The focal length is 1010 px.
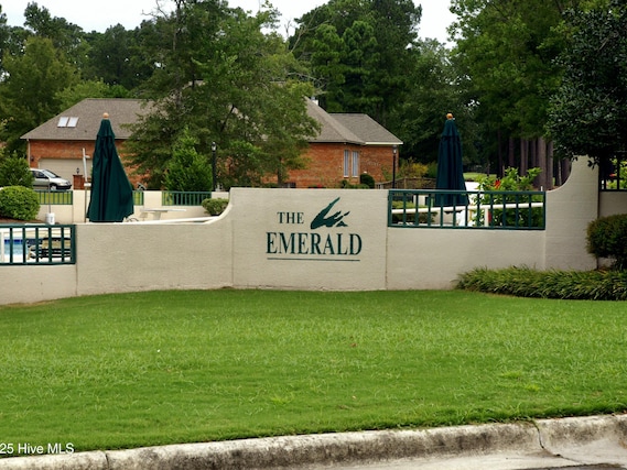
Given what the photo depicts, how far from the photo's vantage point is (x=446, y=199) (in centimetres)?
1777

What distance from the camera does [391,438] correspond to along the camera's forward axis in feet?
22.8

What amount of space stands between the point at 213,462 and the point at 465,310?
7.26 meters

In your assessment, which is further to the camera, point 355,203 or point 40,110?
point 40,110

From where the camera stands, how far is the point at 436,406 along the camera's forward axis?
759 cm

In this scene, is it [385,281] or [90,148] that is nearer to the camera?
[385,281]

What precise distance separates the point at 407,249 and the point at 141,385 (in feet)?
29.8

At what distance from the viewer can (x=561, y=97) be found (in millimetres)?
15594

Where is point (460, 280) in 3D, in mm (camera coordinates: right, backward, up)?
(2418, -16612, -745)

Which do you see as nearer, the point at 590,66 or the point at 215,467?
the point at 215,467

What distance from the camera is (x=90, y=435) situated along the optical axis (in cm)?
690

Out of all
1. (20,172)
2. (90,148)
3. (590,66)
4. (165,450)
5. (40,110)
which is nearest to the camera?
(165,450)

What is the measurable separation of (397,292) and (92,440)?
33.1 feet

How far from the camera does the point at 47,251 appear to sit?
54.9ft

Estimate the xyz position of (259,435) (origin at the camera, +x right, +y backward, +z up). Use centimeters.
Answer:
(-37, -692, -138)

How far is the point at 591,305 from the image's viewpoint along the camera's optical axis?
527 inches

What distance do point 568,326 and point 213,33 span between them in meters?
38.9

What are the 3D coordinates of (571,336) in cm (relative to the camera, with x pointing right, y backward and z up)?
(270, -1054, -106)

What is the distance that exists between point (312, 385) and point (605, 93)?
8741 millimetres

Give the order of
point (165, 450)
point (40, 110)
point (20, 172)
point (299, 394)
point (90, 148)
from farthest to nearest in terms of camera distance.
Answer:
point (40, 110) → point (90, 148) → point (20, 172) → point (299, 394) → point (165, 450)

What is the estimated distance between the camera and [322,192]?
17.1 m

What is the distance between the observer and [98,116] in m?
61.5

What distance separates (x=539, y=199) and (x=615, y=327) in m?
6.12
